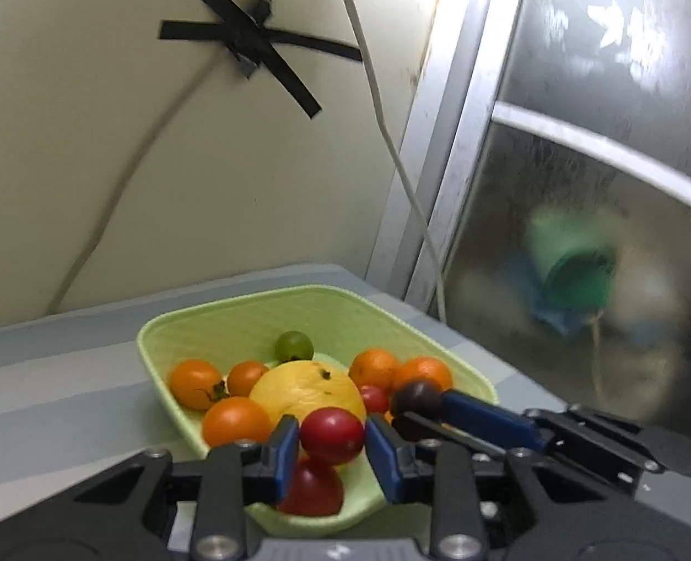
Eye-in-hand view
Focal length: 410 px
Query: Tell me how far it is between the surface at (x=318, y=139) and the surface at (x=38, y=466). [centimeters]
Result: 41.1 centimeters
Query: Find the distance between the surface at (x=350, y=207) and the camera. [centimeters]
Result: 53.3 centimeters
Query: Which is nearer to the camera, would you say: the surface at (x=562, y=301) or the surface at (x=38, y=466)?
Result: the surface at (x=38, y=466)
Query: is the surface at (x=128, y=349) further away than 57 centimeters from cam
(Y/N)
Result: N
Query: Camera distance of the surface at (x=598, y=106), in centimeters?
Result: 38.5 centimeters
Query: Tell me the distance from the viewpoint to the surface at (x=318, y=139). [centimeters]
Result: 44.8 centimeters
Query: What's the 3D distance the surface at (x=167, y=87) to the surface at (x=598, y=106), in centimeters?
Result: 45.5 centimeters
